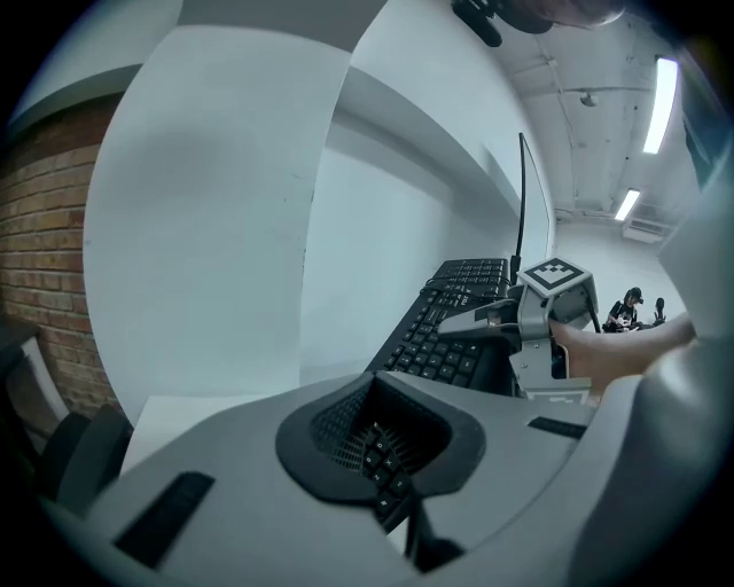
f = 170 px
Point (x=390, y=310) sits 0.668 m from the camera.
Comparing point (x=287, y=264) and point (x=482, y=190), the more distant object is point (x=482, y=190).
The scene depth at point (x=301, y=197) is 0.253 m.
Of the two, point (x=466, y=367) and point (x=321, y=390), the farther is point (x=466, y=367).
The segment joining point (x=341, y=383) and point (x=390, y=310) has a length of 0.585 m.
The range from the camera to point (x=341, y=383) is 0.092 m.
The segment joining point (x=482, y=190) and point (x=466, y=367) has a length of 0.937 m.
